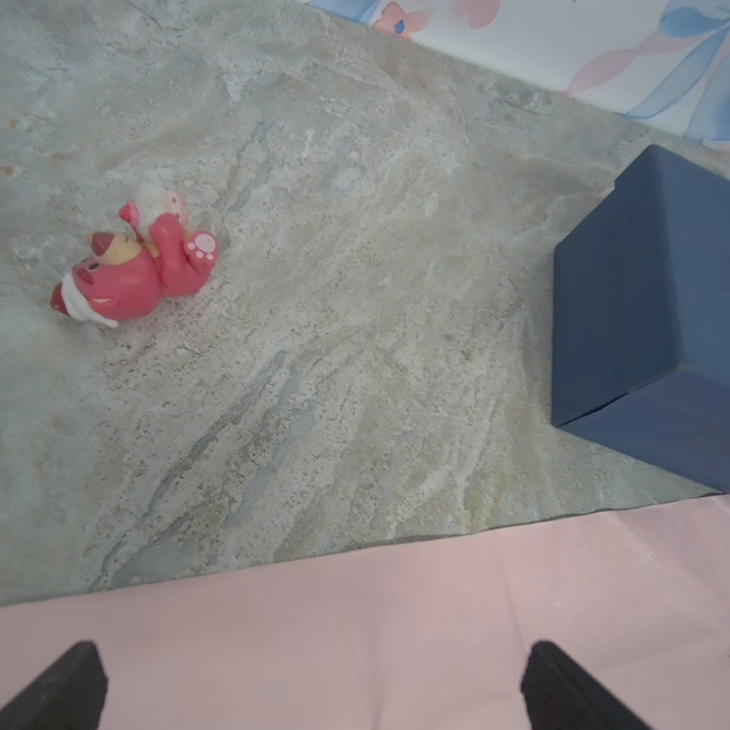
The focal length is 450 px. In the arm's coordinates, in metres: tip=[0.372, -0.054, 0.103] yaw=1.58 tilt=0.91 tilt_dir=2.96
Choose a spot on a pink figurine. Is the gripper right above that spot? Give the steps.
Pink figurine: pixel (137, 270)
Spot straight below the gripper: (256, 647)
Error right in the image ≈ -0.059 m
Error up in the image ≈ 0.129 m
Image right, in the arm's axes = (cos(yaw), sin(yaw)) = (cos(1.58), sin(1.58)) = (-0.009, 1.000)
Image up, in the arm's axes = (-sin(yaw), cos(yaw)) = (-1.000, -0.009)
Move = error right × image right + error up × image up = -0.059 × (-0.009, 1.000) + 0.129 × (-1.000, -0.009) = (-0.128, -0.060) m
Target = tip + move = (0.372, -0.054) + (-0.128, -0.060) = (0.244, -0.114) m
Distance to move = √((-0.128)² + (-0.060)²) = 0.141 m
Lined up (within 0.02 m)? 0.141 ≥ 0.02, so no
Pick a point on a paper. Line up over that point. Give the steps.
Paper: pixel (453, 656)
Spot straight below the gripper: (256, 647)
Error right in the image ≈ 0.085 m
Error up in the image ≈ -0.005 m
Image right, in the arm's axes = (cos(yaw), sin(yaw)) = (cos(1.58), sin(1.58)) = (-0.009, 1.000)
Image up, in the arm's axes = (-sin(yaw), cos(yaw)) = (-1.000, -0.009)
Move = error right × image right + error up × image up = 0.085 × (-0.009, 1.000) + (-0.005) × (-1.000, -0.009) = (0.004, 0.085) m
Target = tip + move = (0.372, -0.054) + (0.004, 0.085) = (0.376, 0.031) m
Distance to move = √(0.004² + 0.085²) = 0.085 m
Lined up already (within 0.02 m)? 0.085 ≥ 0.02, so no
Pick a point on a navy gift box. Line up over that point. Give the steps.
Navy gift box: pixel (720, 325)
Spot straight below the gripper: (256, 647)
Error right in the image ≈ 0.189 m
Error up in the image ≈ 0.118 m
Image right, in the arm's axes = (cos(yaw), sin(yaw)) = (cos(1.58), sin(1.58)) = (-0.009, 1.000)
Image up, in the arm's axes = (-sin(yaw), cos(yaw)) = (-1.000, -0.009)
Move = error right × image right + error up × image up = 0.189 × (-0.009, 1.000) + 0.118 × (-1.000, -0.009) = (-0.120, 0.188) m
Target = tip + move = (0.372, -0.054) + (-0.120, 0.188) = (0.252, 0.134) m
Distance to move = √((-0.120)² + 0.188²) = 0.223 m
Lined up already (within 0.02 m)? 0.223 ≥ 0.02, so no
